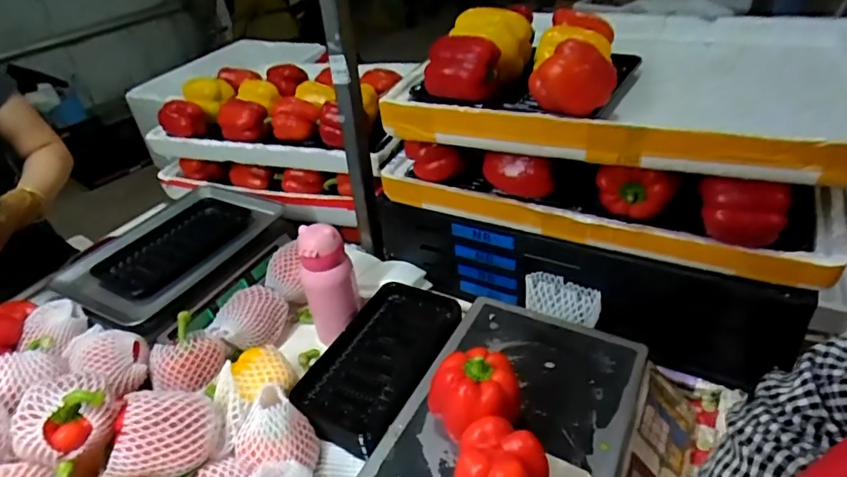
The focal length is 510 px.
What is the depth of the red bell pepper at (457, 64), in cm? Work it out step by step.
Opposite edges: (423, 72), (496, 72)
True size ≈ 9.3 cm
Size in the image = 496 − 423 = 73 px
Distance = focal length × true size / size in the image = 510 × 9.3 / 73 = 65.0 cm
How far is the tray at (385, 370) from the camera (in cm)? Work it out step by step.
Opposite edges: (424, 290), (322, 439)
True size ≈ 24.5 cm
Size in the image = √((424 − 322)² + (439 − 290)²) = 181 px
Distance = focal length × true size / size in the image = 510 × 24.5 / 181 = 69.0 cm
